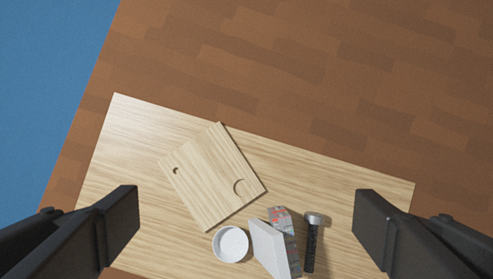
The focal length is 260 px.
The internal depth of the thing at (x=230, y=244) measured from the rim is 19 millimeters.
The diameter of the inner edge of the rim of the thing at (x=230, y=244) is 65 millimeters.
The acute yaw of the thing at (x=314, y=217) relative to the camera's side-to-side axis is 83 degrees.
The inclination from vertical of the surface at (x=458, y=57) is 90 degrees.
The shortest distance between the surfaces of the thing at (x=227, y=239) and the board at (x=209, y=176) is 13 millimeters.
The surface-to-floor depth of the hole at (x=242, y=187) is 7 millimeters.
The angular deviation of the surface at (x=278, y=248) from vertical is 75 degrees.
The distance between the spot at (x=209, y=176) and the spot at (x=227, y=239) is 127 millimeters.
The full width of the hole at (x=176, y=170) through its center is 14 millimeters.
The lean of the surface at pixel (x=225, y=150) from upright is 90 degrees.
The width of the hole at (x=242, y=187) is 35 millimeters.
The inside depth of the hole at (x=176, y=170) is 9 millimeters.
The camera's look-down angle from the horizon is 86 degrees.
